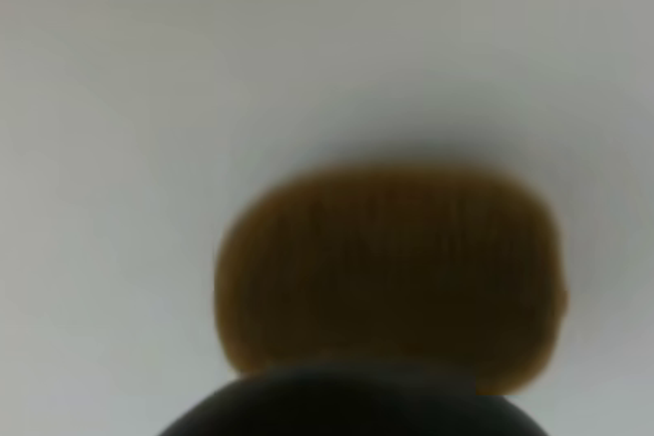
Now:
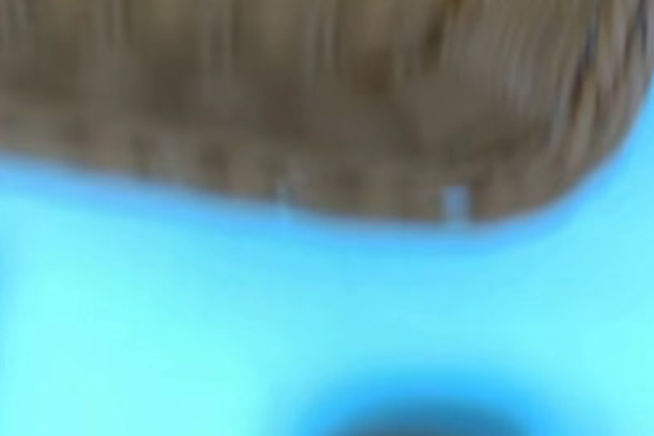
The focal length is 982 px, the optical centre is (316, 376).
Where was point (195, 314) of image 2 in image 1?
[93, 91]
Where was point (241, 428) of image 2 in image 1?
[168, 215]
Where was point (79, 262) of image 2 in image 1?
out of view
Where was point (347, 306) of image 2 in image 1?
[256, 50]
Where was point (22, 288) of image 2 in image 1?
out of view
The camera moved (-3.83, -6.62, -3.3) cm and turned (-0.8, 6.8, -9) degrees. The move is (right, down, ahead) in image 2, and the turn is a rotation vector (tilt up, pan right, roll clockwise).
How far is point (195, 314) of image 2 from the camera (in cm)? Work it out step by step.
Match in image 1: (93, 91)
Lens distortion: small
Corrected for the turn = (93, 91) rotated by (0.8, -6.8, 9) degrees = (17, 25)
Parallax in y = 25 − 314 = -289 px
Pixels from centre = 25 − 376 = -351 px
Depth = (focal length × move down − pixels from centre × move ahead) ÷ parallax = (982 × (-6.62) − (-351) × (-3.3)) ÷ (-289) = (-6500.84 − 1158.3) ÷ (-289) = -7659.14 ÷ (-289) = 26.5 cm
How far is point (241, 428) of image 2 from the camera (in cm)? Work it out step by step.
Match in image 1: (168, 215)
Lens distortion: small
Corrected for the turn = (168, 215) rotated by (0.8, -6.8, 9) degrees = (75, 166)
Parallax in y = 166 − 428 = -262 px
Pixels from centre = 166 − 376 = -210 px
Depth = (focal length × move down − pixels from centre × move ahead) ÷ parallax = (982 × (-6.62) − (-210) × (-3.3)) ÷ (-262) = (-6500.84 − 693) ÷ (-262) = -7193.84 ÷ (-262) = 27.5 cm
